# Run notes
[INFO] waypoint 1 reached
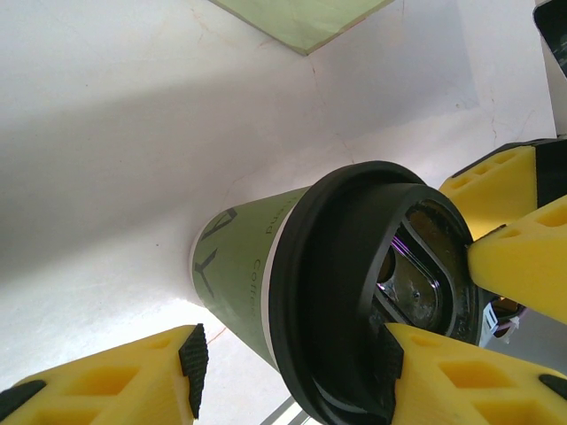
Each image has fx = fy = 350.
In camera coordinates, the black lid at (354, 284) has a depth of 8.9 cm.
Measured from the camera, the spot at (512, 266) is 11.1 cm away.
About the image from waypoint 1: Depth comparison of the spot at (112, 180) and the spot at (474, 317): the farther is the spot at (112, 180).
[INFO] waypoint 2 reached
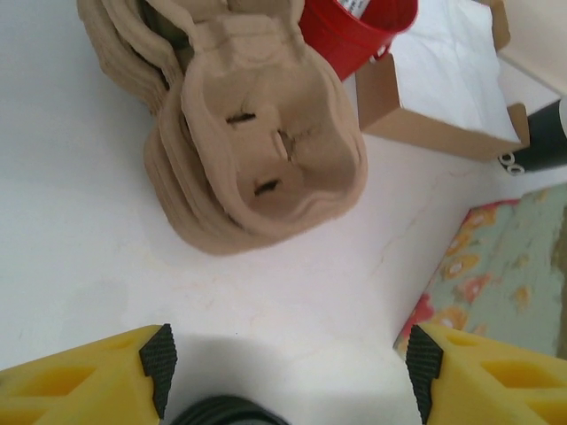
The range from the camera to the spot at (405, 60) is 35.0 cm.
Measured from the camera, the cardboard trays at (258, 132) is 22.6 cm away.
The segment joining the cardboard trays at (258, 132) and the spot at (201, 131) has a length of 7.1 cm.
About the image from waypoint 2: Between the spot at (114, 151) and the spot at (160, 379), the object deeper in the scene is the spot at (114, 151).
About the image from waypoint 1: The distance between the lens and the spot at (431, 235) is 11.6 cm.
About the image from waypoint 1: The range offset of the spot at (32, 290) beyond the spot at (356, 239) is 5.6 cm.
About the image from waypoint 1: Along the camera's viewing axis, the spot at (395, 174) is 11.7 cm out.
